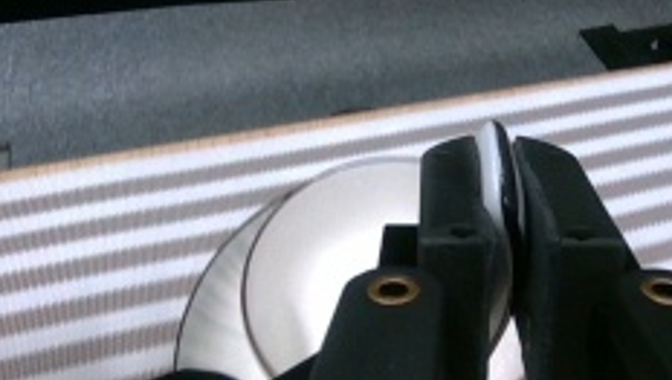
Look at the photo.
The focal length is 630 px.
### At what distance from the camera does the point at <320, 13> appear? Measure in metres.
Close to 1.48 m.

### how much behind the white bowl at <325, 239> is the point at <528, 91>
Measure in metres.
Depth difference is 0.13 m.

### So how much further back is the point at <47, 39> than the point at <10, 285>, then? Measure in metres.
By about 1.11 m.

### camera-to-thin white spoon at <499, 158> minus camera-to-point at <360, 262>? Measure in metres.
-0.18 m.

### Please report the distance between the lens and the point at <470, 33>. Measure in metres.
It's 1.44 m away.

